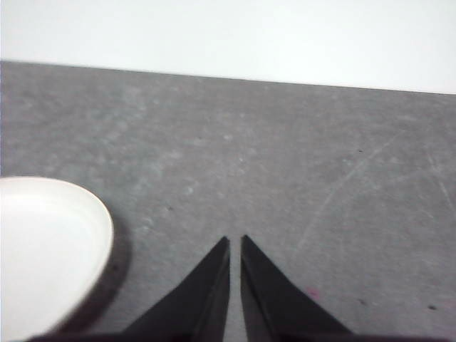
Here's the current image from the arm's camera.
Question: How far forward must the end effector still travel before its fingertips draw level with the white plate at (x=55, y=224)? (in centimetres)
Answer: Around 15.5 cm.

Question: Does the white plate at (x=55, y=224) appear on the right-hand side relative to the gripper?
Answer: No.

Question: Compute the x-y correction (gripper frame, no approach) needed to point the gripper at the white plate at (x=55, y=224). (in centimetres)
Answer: Left by 16.4 cm, then down by 8.2 cm.

